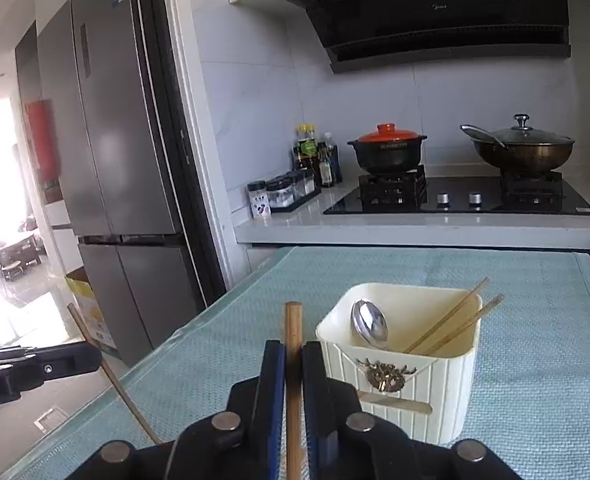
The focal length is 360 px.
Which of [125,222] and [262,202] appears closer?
[262,202]

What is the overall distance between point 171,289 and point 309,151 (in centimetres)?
71.7

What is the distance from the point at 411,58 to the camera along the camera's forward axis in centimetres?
108.1

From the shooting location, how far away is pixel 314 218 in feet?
3.233

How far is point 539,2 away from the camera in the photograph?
2.378 feet

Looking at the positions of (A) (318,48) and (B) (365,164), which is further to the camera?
(A) (318,48)

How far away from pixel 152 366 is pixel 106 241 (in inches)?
40.15

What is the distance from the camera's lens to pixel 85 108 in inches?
45.42

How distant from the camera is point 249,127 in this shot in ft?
3.674

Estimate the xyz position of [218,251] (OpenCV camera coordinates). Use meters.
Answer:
(-0.222, 0.033, 1.029)

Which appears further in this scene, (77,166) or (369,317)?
(77,166)

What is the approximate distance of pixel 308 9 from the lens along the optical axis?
40.83 inches

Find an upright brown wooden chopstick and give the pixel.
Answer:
[293, 435]

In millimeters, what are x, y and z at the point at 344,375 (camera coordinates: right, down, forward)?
(50, 136, 341)

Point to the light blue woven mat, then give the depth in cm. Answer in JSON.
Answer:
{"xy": [558, 405], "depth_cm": 30.4}

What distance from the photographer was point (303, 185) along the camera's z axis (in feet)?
3.988

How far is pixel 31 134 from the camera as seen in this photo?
1.329 meters

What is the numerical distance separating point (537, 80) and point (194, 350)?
4.353 feet

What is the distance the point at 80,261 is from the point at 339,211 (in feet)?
6.340
